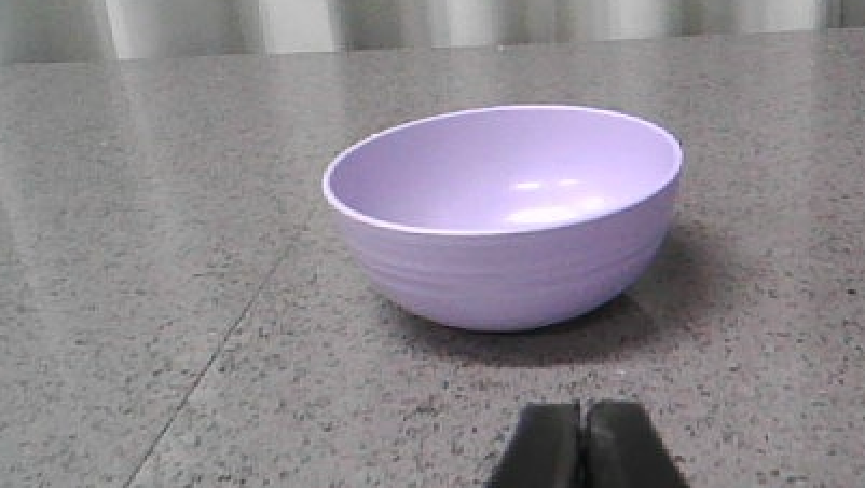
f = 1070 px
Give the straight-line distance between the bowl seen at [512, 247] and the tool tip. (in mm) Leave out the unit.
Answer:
218
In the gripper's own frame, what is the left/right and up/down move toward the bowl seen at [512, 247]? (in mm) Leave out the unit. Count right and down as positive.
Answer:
[-21, 60]
